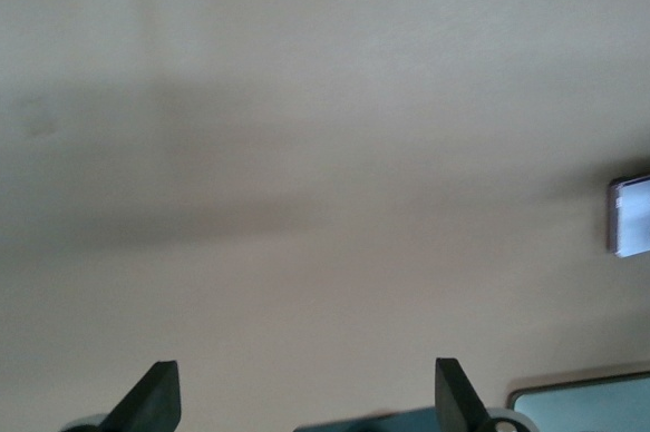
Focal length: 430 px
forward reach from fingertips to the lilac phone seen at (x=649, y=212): 11.2 inches.
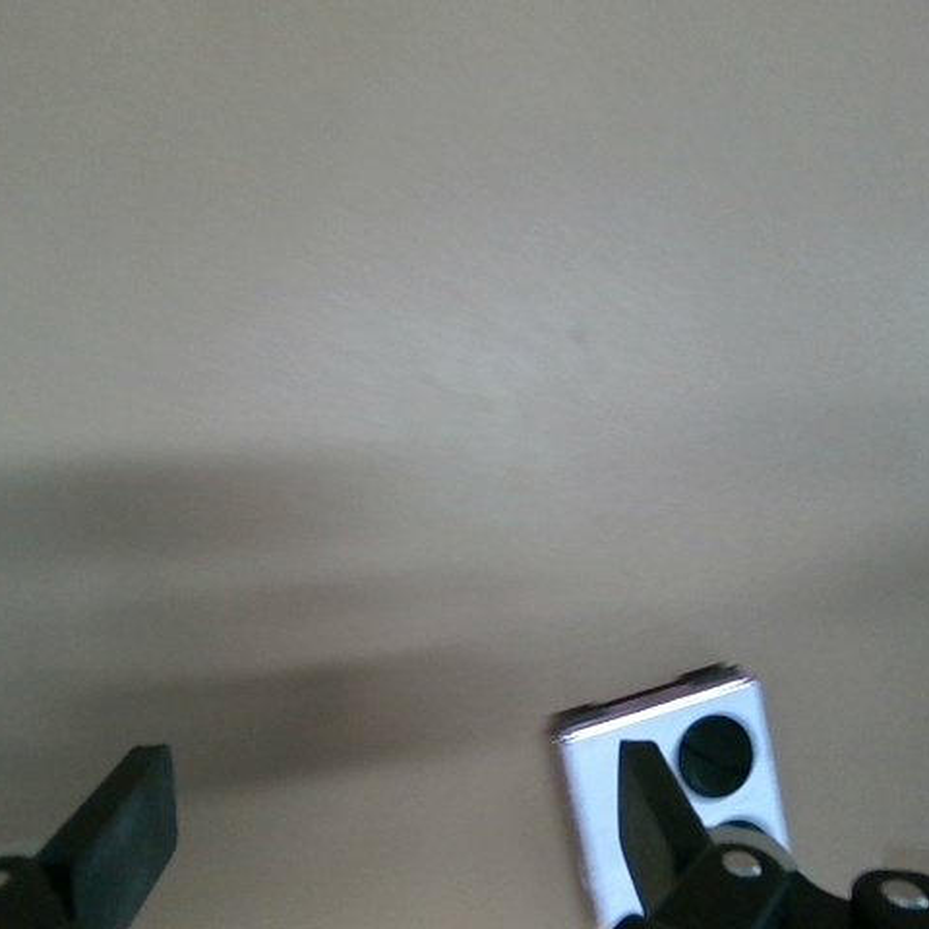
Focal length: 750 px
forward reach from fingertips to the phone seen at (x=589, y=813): 3.6 inches.
